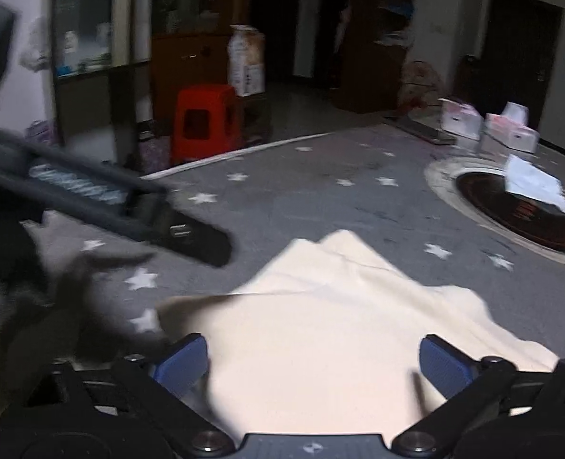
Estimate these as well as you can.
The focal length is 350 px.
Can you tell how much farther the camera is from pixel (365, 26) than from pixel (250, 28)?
50.8in
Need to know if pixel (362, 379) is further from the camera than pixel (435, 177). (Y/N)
N
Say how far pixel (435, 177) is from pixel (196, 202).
11.3in
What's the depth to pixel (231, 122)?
78.2in
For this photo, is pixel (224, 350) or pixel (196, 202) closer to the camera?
Pixel (224, 350)
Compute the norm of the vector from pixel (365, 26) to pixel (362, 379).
153.0in
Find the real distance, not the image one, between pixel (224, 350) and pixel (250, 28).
87.1in
